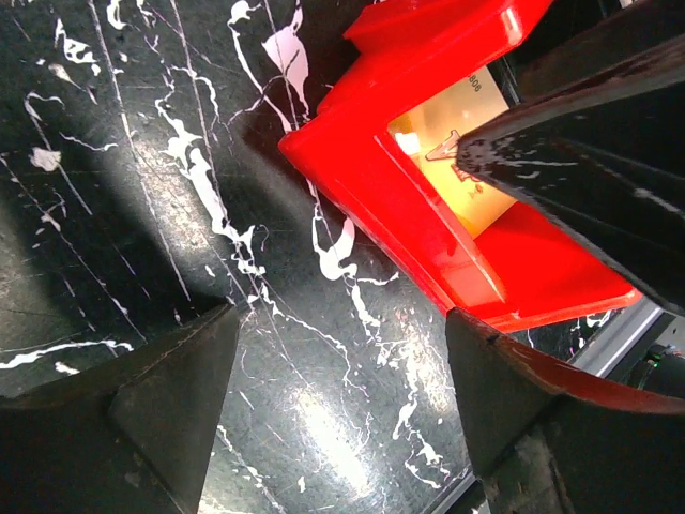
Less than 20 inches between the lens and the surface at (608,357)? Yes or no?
Yes.
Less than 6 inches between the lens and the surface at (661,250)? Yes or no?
Yes.
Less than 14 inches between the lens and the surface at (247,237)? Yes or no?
Yes.
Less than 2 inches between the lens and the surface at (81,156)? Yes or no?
No.
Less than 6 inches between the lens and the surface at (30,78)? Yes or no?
Yes.
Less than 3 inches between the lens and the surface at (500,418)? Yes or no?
No.
